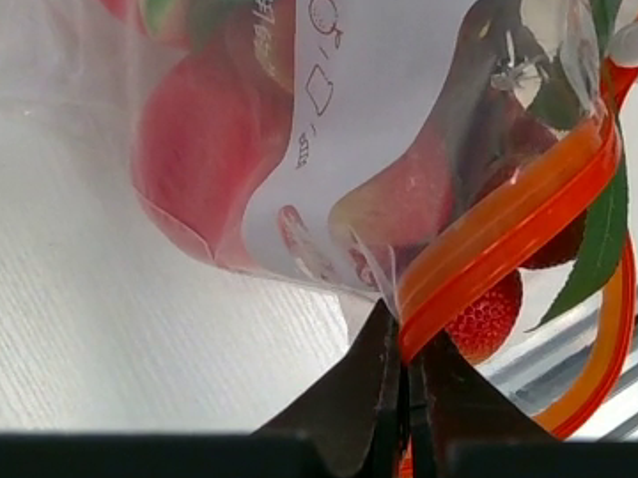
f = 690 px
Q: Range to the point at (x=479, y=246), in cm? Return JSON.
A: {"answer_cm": 11.4}
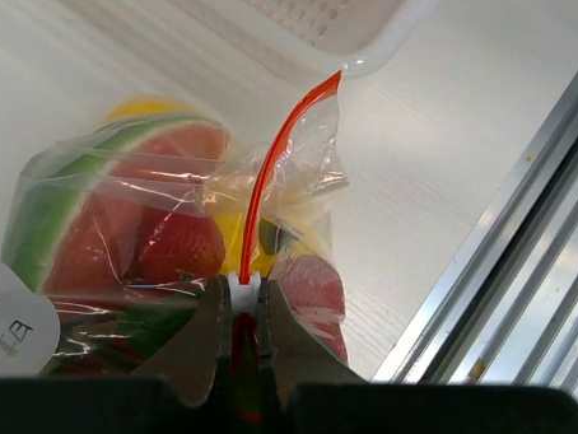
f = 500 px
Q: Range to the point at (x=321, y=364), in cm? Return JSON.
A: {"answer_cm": 8.5}
